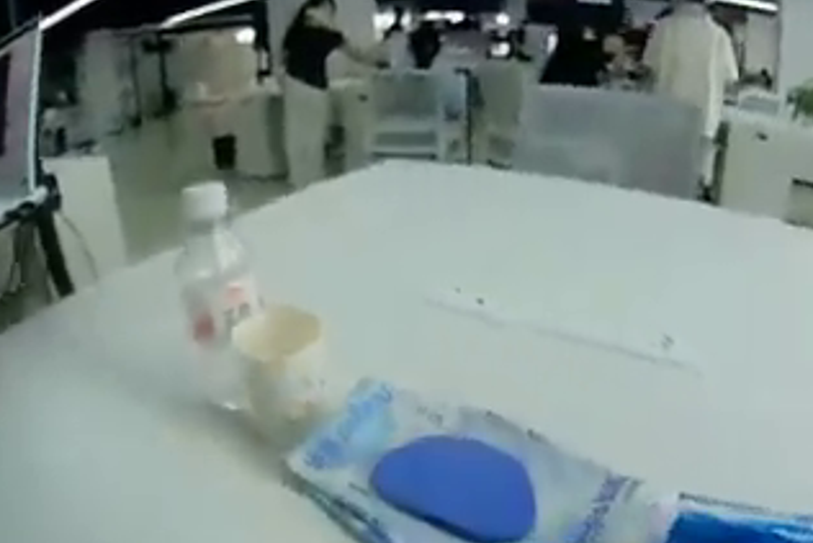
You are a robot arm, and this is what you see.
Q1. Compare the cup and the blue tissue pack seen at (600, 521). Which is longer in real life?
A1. The blue tissue pack

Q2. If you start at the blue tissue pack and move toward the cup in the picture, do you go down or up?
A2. Up

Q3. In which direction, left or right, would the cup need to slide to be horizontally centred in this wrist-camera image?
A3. Right

